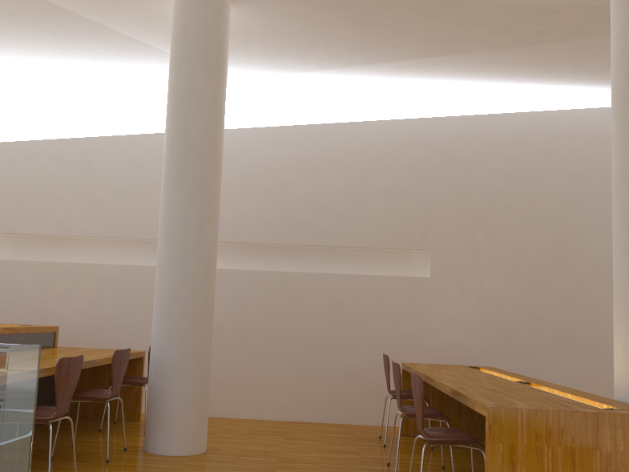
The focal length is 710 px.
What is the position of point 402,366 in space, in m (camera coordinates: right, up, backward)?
(0.75, -1.11, -6.07)

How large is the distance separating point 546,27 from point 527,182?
69.2 inches

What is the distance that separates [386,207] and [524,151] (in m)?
1.41

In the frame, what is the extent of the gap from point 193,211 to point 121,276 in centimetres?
218

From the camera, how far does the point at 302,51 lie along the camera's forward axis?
6.14m

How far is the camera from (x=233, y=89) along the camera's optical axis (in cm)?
706

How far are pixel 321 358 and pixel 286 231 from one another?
1242 mm

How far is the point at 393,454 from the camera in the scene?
16.9 feet

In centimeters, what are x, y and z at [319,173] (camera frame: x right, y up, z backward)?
(4, 60, -683)

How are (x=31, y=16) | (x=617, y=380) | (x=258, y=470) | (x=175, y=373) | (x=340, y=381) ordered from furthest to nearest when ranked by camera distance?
1. (x=340, y=381)
2. (x=31, y=16)
3. (x=175, y=373)
4. (x=258, y=470)
5. (x=617, y=380)

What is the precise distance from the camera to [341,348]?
664 centimetres

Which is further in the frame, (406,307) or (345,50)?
(406,307)

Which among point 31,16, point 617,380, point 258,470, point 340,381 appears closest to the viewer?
point 617,380

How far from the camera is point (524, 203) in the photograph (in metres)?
6.78

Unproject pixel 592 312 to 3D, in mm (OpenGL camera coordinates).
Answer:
(2556, -708, -6655)

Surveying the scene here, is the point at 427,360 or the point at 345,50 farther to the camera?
the point at 427,360

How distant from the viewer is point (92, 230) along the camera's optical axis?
22.3 ft

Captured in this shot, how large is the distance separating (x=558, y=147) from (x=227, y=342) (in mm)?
3632

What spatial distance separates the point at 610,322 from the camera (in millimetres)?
6645

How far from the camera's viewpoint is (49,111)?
23.1 ft

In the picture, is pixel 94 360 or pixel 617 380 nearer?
pixel 617 380

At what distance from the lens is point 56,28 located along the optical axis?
598 centimetres

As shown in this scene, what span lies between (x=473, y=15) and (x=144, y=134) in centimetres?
331
